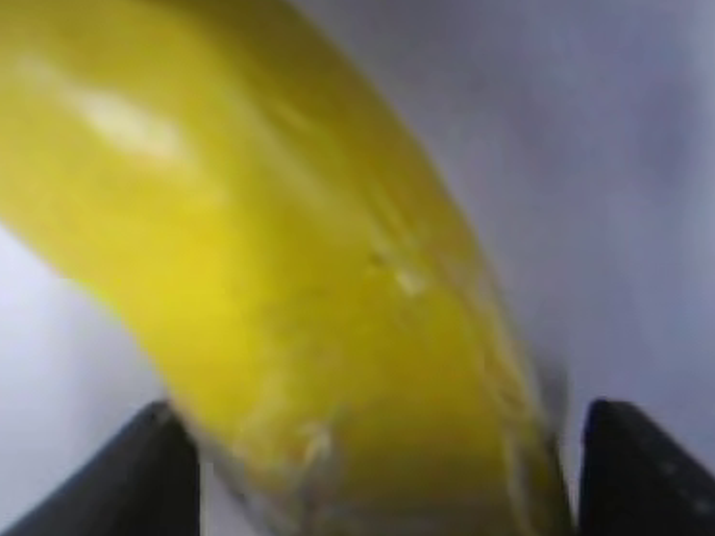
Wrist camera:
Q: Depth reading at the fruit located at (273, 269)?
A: 8.5 centimeters.
